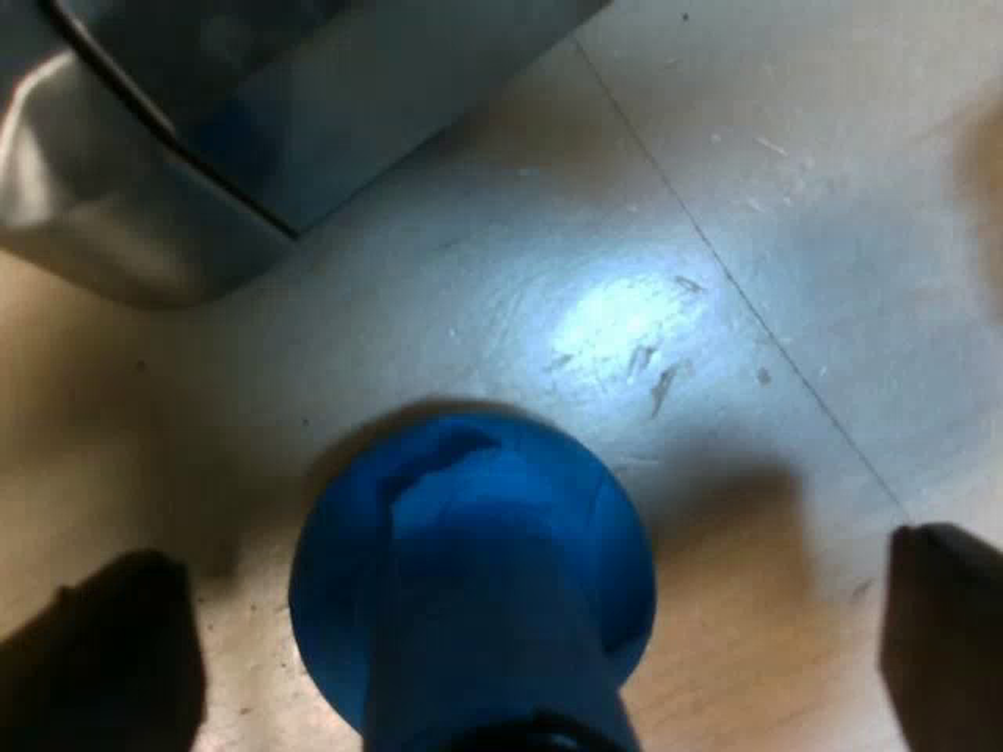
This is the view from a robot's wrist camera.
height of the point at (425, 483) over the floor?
2 cm
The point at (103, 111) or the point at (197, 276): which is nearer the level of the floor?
The point at (197, 276)
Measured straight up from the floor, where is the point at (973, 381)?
0 cm
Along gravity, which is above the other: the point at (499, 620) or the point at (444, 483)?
The point at (499, 620)
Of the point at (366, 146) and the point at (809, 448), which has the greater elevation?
The point at (366, 146)
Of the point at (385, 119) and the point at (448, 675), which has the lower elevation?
The point at (385, 119)
